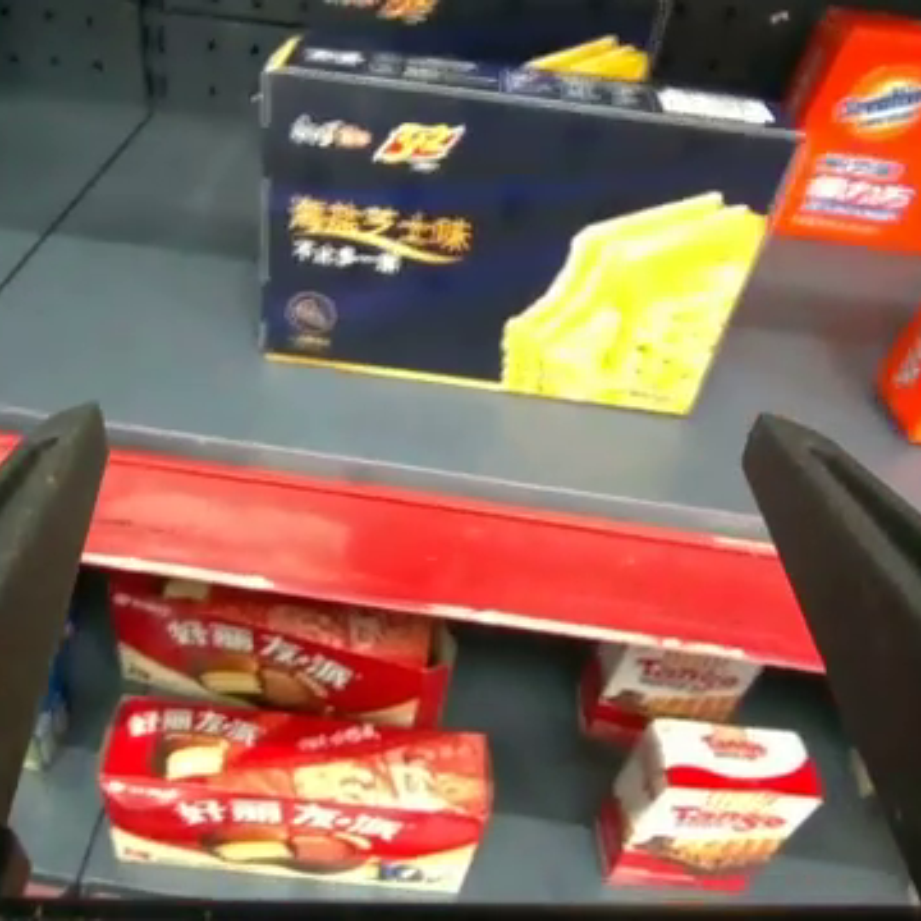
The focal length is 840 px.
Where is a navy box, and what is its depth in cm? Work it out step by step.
Pixel: (474, 182)
Endpoints: (264, 192), (751, 261)
Size in pixels = √((751 - 264)² + (261 - 192)²) = 492 px
Actual size ≈ 17.2 cm
Depth = focal length · actual size / size in pixels = 840 · 17.2 / 492 = 29.4 cm
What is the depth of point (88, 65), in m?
0.491
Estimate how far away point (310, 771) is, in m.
0.530
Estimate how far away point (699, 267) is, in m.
0.299
